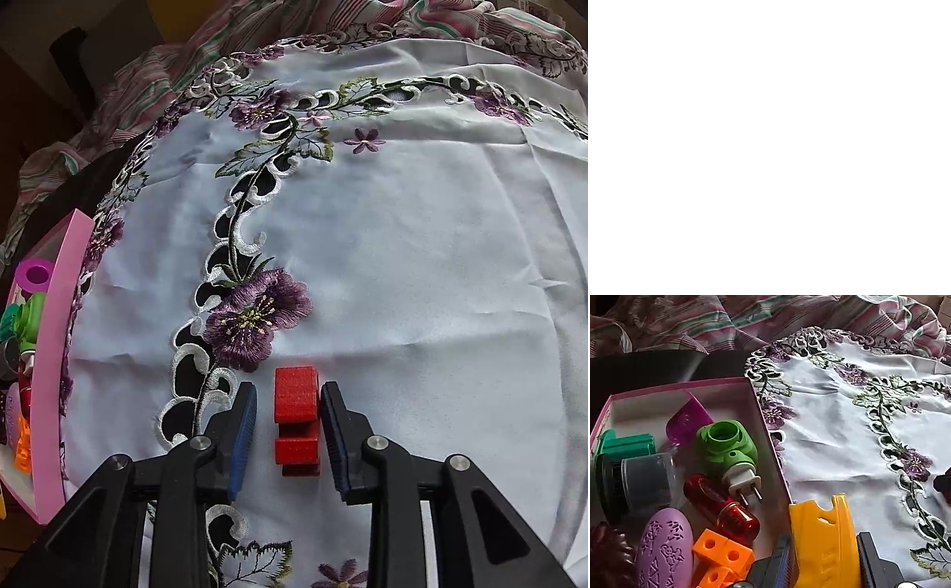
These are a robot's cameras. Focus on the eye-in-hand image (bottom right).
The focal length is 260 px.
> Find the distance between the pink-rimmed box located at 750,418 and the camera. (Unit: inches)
Roughly 12in.
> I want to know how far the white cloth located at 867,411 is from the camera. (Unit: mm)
Roughly 356mm.
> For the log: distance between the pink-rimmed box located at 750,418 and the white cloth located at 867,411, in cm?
Roughly 17cm.
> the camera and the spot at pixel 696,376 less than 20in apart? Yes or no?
Yes.
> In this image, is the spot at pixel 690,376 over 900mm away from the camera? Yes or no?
No.
